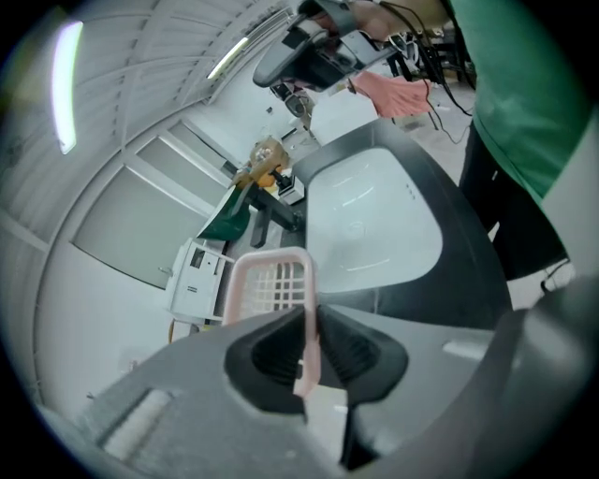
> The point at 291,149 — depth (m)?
3.35 metres
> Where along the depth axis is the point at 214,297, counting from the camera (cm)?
183 centimetres
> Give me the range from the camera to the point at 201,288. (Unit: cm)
170 centimetres
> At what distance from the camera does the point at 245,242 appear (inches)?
92 inches
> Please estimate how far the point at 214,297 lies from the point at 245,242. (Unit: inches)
40 inches
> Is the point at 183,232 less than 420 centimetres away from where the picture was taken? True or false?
True
